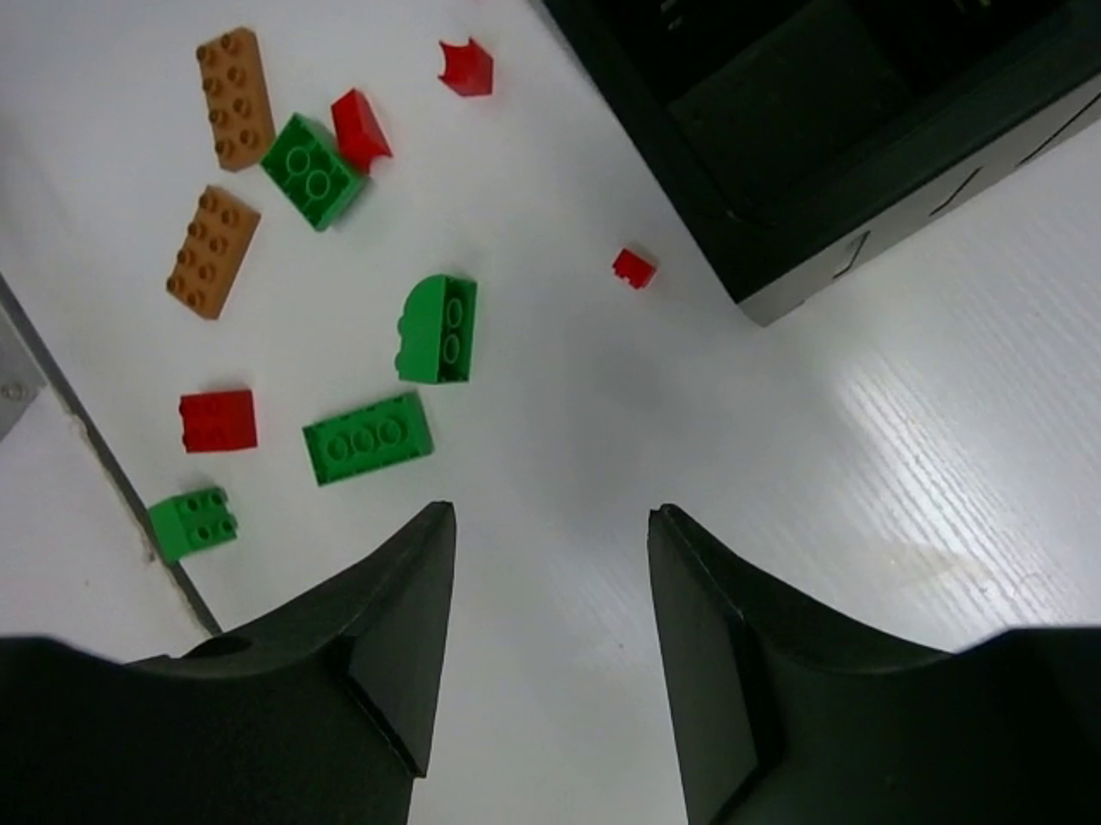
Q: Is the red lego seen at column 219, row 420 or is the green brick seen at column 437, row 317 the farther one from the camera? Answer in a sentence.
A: When the red lego seen at column 219, row 420 and the green brick seen at column 437, row 317 are compared by camera distance, the farther is the red lego.
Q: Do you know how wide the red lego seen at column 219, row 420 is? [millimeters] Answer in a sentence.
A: Measured across, the red lego seen at column 219, row 420 comes to 35 millimeters.
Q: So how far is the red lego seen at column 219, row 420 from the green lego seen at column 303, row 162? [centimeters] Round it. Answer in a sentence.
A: The red lego seen at column 219, row 420 and the green lego seen at column 303, row 162 sit about 14 centimeters from each other.
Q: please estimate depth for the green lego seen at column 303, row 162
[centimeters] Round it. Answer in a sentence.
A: The depth of the green lego seen at column 303, row 162 is 32 centimeters.
